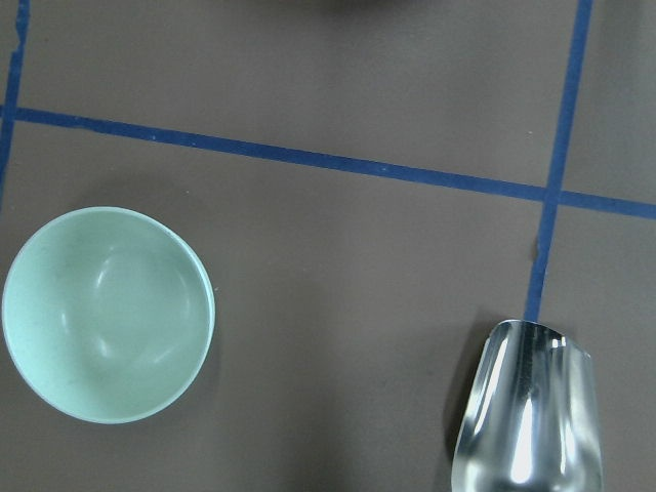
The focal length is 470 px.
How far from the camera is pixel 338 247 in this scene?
339 millimetres

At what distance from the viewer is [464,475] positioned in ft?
1.020

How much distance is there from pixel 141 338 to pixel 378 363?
171 millimetres

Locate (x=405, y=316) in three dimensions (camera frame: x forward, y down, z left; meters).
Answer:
(0.337, 0.051, -0.054)

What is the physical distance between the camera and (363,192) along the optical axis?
33.7cm

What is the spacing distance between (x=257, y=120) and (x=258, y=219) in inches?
2.81

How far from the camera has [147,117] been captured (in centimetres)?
34.5

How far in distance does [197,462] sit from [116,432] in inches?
2.55

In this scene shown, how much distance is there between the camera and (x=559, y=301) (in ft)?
1.082

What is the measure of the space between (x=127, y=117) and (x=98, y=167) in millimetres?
43

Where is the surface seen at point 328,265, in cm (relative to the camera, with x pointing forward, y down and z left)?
(34.0, 1.5, 0.1)

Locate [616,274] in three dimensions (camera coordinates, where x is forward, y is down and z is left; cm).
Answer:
(32.7, 2.1, -19.9)

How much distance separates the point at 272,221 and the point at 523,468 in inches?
9.27

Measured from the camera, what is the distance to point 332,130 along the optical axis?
0.337 metres

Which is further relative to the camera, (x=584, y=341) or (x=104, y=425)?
(x=104, y=425)

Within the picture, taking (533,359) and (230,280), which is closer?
(533,359)

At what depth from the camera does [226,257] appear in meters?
0.345

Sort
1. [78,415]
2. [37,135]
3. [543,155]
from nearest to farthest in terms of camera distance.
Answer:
[78,415] → [543,155] → [37,135]

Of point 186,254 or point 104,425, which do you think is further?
point 104,425

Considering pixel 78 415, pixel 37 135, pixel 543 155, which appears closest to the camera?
pixel 78 415

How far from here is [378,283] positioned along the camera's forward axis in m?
0.338

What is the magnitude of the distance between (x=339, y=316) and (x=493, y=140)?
0.537ft

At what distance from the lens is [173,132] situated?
0.344m
